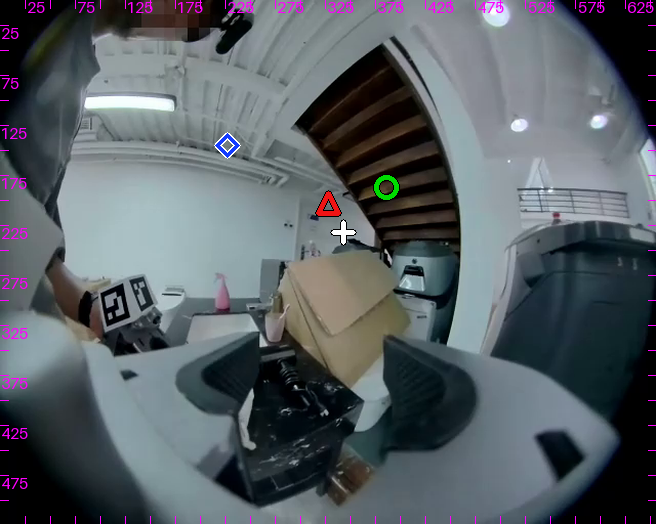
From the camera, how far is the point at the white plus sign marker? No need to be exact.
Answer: roughly 3.6m
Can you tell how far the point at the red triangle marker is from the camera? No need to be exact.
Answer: roughly 3.3m
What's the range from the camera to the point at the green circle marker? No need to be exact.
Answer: roughly 1.7m
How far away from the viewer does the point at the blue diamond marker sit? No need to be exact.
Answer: roughly 1.8m
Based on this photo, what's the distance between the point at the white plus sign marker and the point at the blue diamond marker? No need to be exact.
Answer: roughly 2.9m
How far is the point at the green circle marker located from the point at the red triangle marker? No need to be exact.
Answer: roughly 1.8m
